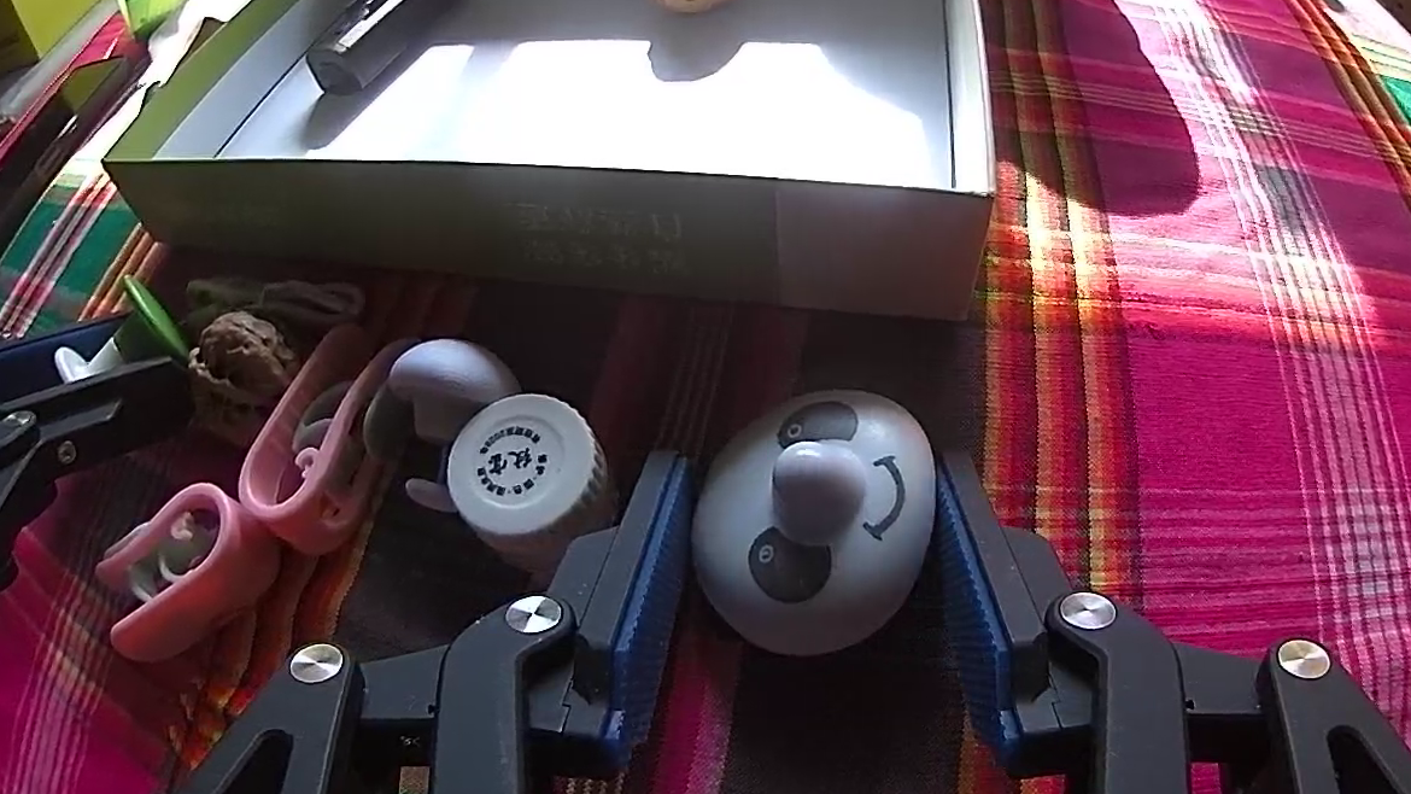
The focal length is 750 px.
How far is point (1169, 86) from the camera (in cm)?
20.3
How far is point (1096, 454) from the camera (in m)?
0.130
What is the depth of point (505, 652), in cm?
7.0
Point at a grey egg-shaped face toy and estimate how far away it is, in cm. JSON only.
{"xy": [819, 520], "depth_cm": 10.0}
